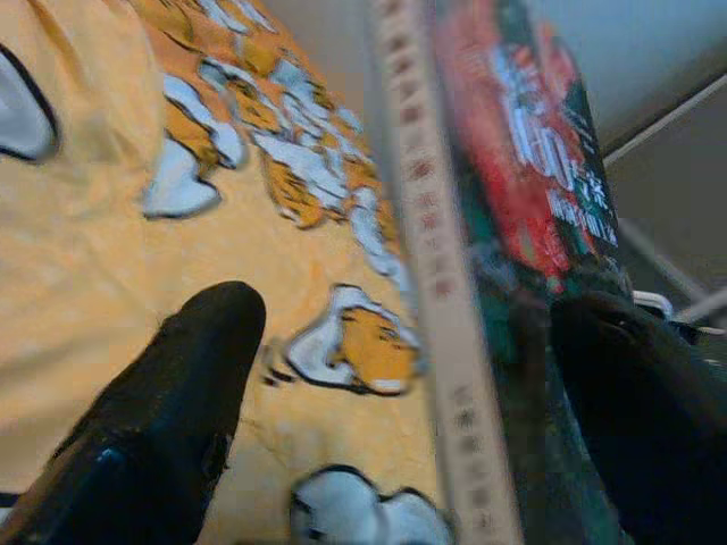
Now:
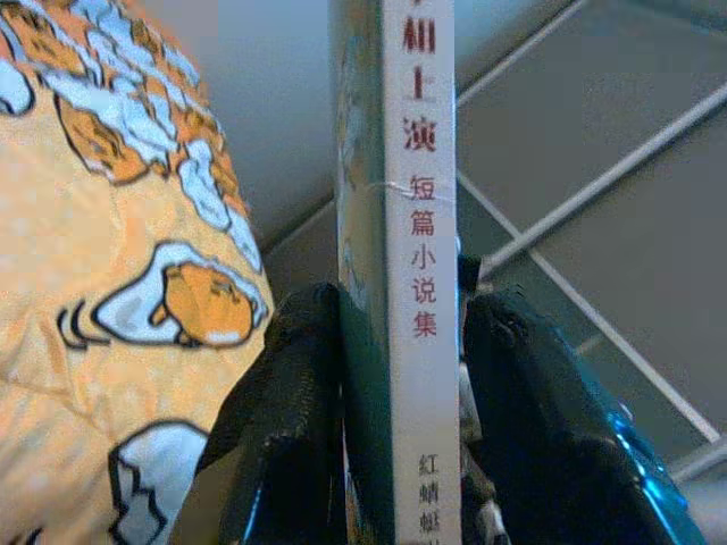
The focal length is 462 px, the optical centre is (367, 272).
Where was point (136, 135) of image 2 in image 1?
[318, 184]
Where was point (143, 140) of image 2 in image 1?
[323, 188]
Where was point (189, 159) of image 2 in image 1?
[357, 206]
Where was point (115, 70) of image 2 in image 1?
[302, 127]
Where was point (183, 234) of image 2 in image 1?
[355, 278]
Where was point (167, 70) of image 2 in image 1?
[339, 125]
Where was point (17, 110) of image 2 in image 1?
[234, 164]
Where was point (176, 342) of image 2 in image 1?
[349, 386]
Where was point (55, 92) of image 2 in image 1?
[259, 148]
